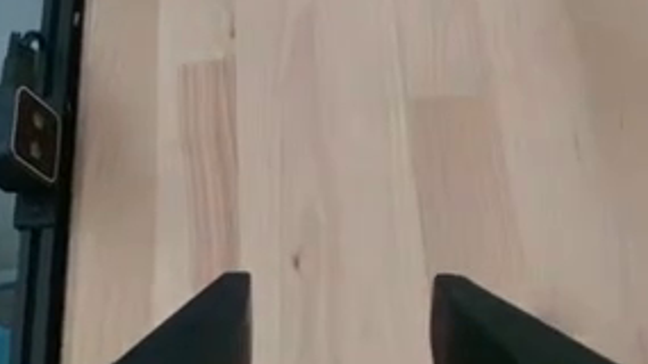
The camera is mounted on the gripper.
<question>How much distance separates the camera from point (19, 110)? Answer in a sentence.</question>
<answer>It's 36.5 cm away.</answer>
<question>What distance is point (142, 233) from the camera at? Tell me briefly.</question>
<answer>Estimated at 39.5 cm.</answer>
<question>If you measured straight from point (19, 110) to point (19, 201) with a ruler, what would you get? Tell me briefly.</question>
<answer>About 5.9 cm.</answer>
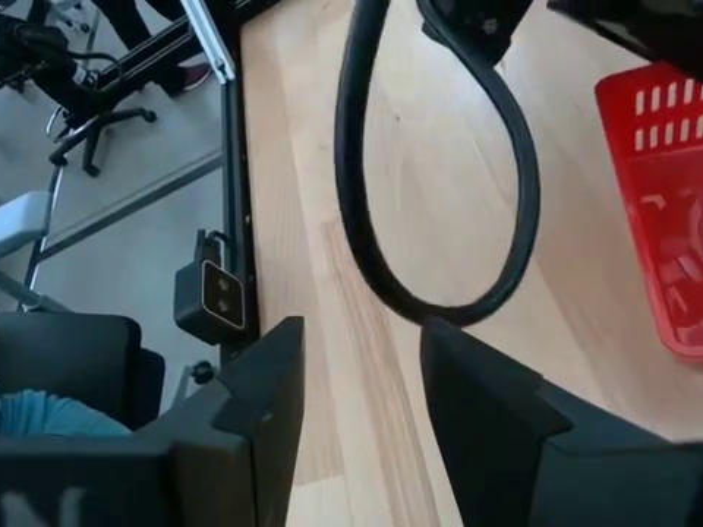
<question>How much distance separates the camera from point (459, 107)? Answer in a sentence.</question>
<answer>It's 36.7 cm away.</answer>
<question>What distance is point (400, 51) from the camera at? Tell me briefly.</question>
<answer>Estimated at 42.6 cm.</answer>
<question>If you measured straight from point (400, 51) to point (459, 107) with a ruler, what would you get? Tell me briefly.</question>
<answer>About 9.9 cm.</answer>
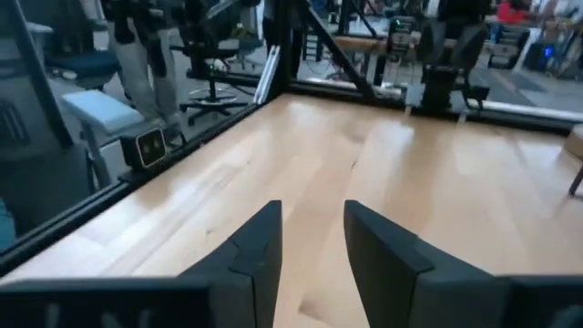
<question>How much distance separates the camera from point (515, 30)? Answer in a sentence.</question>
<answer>It's 41.2 cm away.</answer>
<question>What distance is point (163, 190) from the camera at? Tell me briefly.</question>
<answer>Estimated at 35.7 cm.</answer>
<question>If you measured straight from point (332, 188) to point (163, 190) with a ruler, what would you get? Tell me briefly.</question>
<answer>About 20.7 cm.</answer>
